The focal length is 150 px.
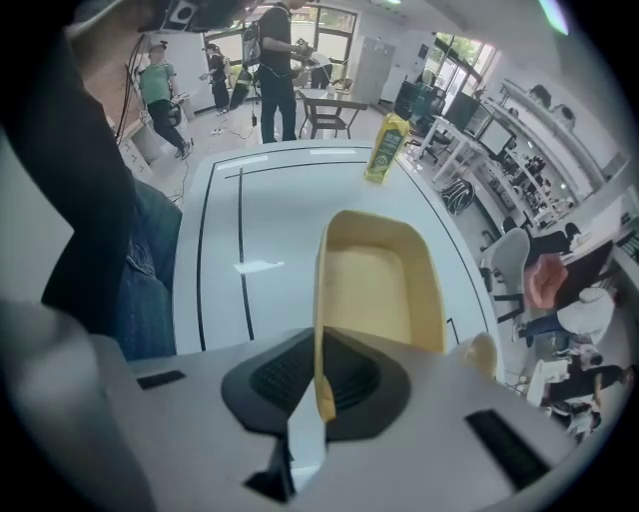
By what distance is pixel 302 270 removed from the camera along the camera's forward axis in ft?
0.713

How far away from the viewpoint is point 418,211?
29.3cm

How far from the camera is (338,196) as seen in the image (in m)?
0.285

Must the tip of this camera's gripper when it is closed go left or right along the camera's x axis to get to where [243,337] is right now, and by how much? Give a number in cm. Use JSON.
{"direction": "left", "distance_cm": 9.3}

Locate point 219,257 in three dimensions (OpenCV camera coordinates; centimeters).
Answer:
(-15.6, 0.8, 21.0)

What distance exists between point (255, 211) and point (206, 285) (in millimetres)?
147

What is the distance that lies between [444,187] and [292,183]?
2.491 m

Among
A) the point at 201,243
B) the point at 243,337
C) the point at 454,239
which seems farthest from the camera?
the point at 454,239

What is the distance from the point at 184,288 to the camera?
0.600 ft

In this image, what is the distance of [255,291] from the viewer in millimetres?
198

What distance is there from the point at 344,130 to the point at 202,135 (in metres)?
2.368

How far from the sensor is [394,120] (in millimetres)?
189

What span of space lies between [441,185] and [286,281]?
8.465 feet

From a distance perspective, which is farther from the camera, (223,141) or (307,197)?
(223,141)

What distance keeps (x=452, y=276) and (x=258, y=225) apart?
0.375 meters

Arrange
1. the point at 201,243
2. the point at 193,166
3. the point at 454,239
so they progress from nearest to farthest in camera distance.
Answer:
the point at 201,243, the point at 454,239, the point at 193,166

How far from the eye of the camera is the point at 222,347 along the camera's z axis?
0.527ft

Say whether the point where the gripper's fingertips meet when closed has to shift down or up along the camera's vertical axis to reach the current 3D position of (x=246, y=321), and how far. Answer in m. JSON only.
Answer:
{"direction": "down", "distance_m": 0.039}

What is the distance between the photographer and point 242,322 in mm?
178

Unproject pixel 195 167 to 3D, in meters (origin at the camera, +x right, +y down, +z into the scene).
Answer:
(-1.542, -1.062, 1.408)

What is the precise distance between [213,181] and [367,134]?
277.8 cm

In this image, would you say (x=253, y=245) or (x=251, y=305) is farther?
(x=253, y=245)

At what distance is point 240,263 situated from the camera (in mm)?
211

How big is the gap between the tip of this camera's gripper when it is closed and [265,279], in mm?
123

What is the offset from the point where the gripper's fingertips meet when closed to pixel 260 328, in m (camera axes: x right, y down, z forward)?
(-0.071, 0.047, 0.072)

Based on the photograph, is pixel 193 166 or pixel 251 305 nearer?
pixel 251 305

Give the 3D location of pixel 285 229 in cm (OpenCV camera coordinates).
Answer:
(-5.6, -3.8, 24.2)
